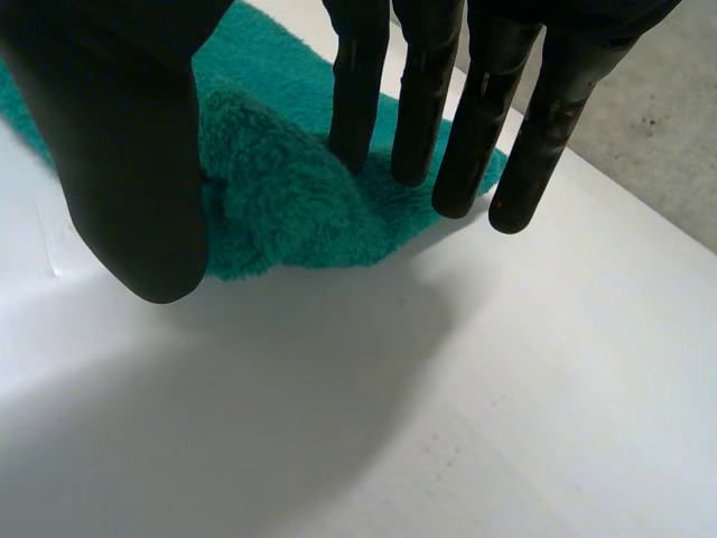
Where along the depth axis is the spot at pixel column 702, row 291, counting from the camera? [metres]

0.444 m

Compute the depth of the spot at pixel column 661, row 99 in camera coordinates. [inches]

20.5 in

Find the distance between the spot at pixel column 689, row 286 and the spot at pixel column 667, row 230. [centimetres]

10.1 cm

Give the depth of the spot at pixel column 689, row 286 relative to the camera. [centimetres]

44.0 cm

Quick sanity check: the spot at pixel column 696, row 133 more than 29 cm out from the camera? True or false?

true

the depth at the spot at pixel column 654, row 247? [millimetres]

468 mm

